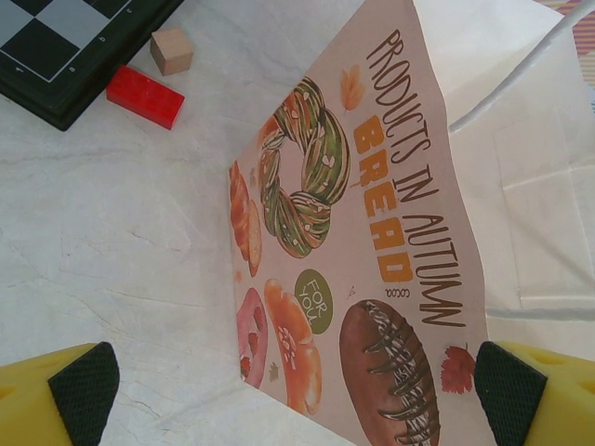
Query: At what distance from the camera does the red brick located at <144, 96> appear? In centimeters, please.
Result: ~34.1 cm.
Query: Roughly how far is the spot at pixel <176, 323> from the red brick located at <144, 96> in the actual scene? In centimeters, please.
Result: ~21.4 cm.
Query: Depth ordering question: the spot at pixel <431, 76> in front of the spot at pixel <358, 139> relative to the camera? (Y/N)
Result: Y.
Query: Now determine: the spot at pixel <419, 332> or the spot at pixel <575, 166>, which is farther from the camera?
Result: The spot at pixel <575, 166>.
Query: what is distance of the spot at pixel <176, 323> to the camera
In centimeters, please.
Result: ~33.4 cm.
Query: Is the spot at pixel <510, 39> less than 50 cm out from the lens? (Y/N)
Result: Y.
Query: Tell me the distance between the camera and the spot at pixel <365, 249>. In centimeters, please.
Result: ~17.9 cm.
Query: how far is it the spot at pixel <365, 249> to the spot at pixel <431, 76>
In centimeters, please.
Result: ~8.2 cm.
